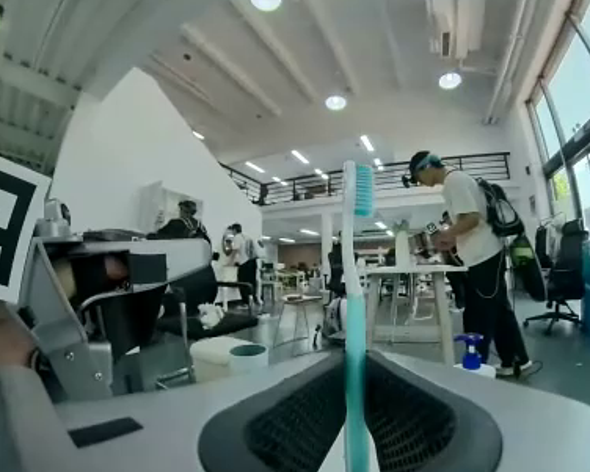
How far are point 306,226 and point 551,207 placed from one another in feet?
21.478

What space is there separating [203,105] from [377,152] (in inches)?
220.72

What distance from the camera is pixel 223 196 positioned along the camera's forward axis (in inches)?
180.24

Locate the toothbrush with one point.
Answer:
(355, 311)

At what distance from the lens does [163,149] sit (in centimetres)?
343.6

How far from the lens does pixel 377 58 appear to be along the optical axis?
15.833 feet

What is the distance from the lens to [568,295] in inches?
52.44

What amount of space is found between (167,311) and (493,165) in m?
6.718

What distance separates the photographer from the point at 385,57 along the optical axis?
15.465 feet

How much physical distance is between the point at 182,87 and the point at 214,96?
1.042m

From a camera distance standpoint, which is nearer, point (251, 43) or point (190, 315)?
point (190, 315)

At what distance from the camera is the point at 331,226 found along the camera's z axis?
6754 mm

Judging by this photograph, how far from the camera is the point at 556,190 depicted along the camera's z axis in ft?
8.839

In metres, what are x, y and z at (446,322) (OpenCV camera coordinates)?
(0.659, 0.398, 0.872)

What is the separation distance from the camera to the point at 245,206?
5.166 m

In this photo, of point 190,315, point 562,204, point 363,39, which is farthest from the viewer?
point 363,39

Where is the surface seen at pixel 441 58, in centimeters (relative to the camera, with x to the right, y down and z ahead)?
(319.1, -430.8, 407.6)

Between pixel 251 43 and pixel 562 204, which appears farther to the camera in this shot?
pixel 251 43
